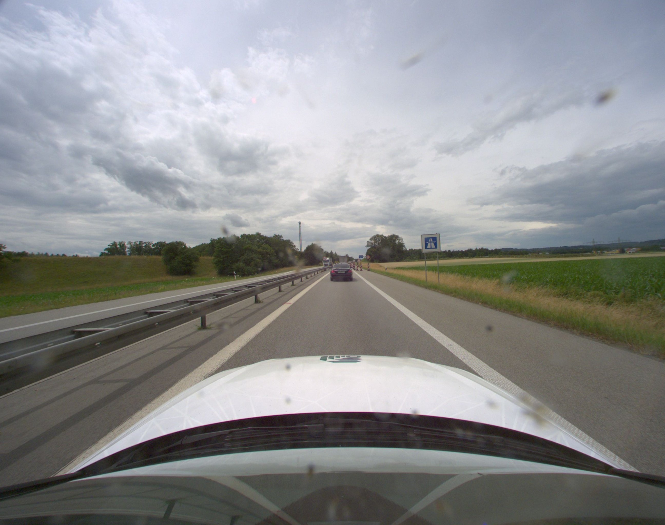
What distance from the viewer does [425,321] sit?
6.13m

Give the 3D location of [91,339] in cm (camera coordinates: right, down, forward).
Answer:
(-296, 93, 300)

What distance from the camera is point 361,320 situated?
6.31 metres

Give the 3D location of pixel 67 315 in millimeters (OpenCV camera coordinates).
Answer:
(-9389, 1884, 8653)

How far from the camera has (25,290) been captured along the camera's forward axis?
61.0 meters

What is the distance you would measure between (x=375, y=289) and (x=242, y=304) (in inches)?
264

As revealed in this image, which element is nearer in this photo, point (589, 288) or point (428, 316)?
point (428, 316)

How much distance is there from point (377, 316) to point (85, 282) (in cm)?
9541

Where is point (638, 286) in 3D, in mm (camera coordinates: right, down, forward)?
(17715, 1454, 14613)

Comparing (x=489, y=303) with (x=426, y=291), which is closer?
(x=489, y=303)

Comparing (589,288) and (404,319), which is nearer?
(404,319)

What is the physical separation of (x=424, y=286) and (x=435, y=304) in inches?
238

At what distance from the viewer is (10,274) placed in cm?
6456

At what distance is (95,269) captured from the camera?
76702 millimetres

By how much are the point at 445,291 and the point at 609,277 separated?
17.6m

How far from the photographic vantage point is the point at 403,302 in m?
8.98

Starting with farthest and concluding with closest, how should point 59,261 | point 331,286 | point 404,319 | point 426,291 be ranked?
point 59,261, point 331,286, point 426,291, point 404,319

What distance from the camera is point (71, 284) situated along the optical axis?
67.6m

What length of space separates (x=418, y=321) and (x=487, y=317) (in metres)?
1.85

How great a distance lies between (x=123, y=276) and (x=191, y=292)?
85210 millimetres

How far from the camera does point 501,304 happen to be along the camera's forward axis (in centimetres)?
779

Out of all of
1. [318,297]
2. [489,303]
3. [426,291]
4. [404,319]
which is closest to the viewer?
[404,319]

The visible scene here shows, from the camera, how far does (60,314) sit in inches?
356
